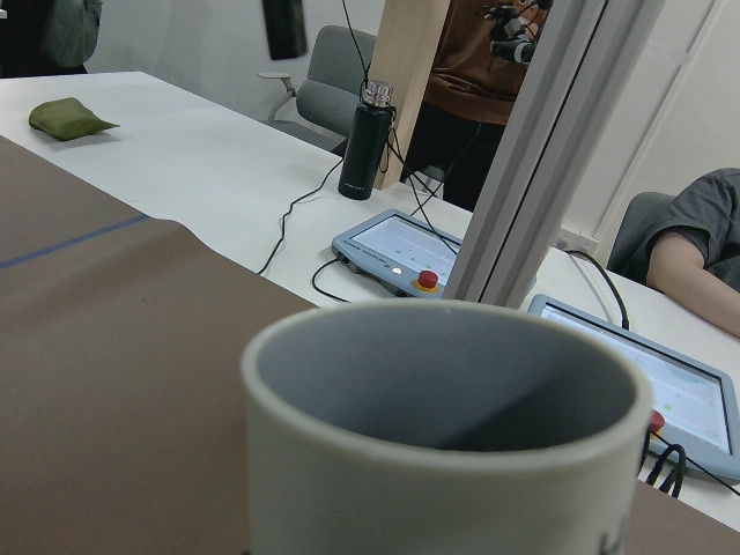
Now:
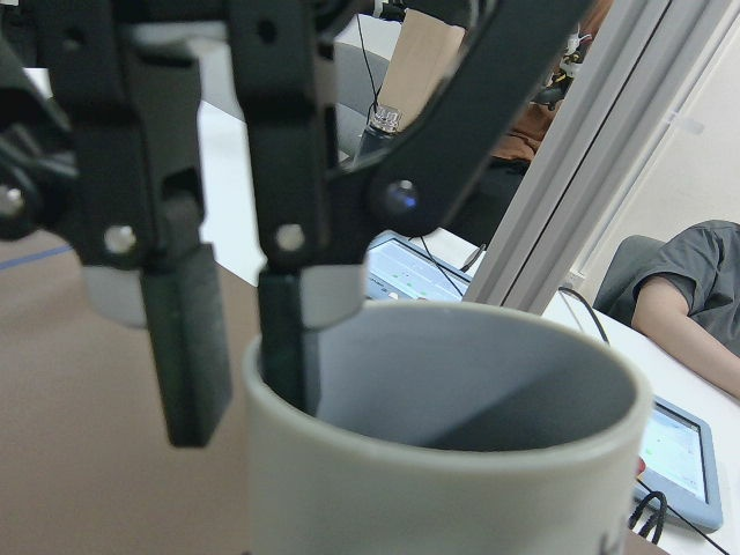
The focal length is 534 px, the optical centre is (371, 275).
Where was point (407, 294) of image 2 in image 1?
[411, 268]
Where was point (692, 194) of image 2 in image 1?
[703, 146]
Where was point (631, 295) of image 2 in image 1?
[644, 252]
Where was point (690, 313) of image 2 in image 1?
[706, 265]
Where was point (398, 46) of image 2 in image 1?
[384, 20]
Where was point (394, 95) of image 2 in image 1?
[384, 69]
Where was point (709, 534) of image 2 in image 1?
[735, 486]
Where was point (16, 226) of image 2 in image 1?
moved
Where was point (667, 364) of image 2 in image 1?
[685, 319]
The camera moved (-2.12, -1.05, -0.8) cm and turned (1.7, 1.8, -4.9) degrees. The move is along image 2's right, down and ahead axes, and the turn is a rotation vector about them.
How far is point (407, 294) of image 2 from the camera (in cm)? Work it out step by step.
In image 1: (411, 268)
Lens distortion: small
Without the rotation = (411, 268) rotated by (-1.7, -1.8, 4.9) degrees = (394, 287)
Shift in x = 394 - 407 = -13 px
Pixels from centre = 394 - 371 = 23 px
Depth = (focal length * move right - pixels from centre * move ahead) / shift = (534 * (-2.12) - 23 * (-0.8)) / (-13) = (-1132.08 - (-18.4)) / (-13) = -1113.68 / (-13) = 85.7 cm
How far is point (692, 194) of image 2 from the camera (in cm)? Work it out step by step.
In image 1: (703, 146)
Lens distortion: small
Without the rotation = (703, 146) rotated by (-1.7, -1.8, 4.9) degrees = (687, 192)
Shift in x = 687 - 692 = -5 px, too small to triangulate
Estimated depth ~ 206.0 cm
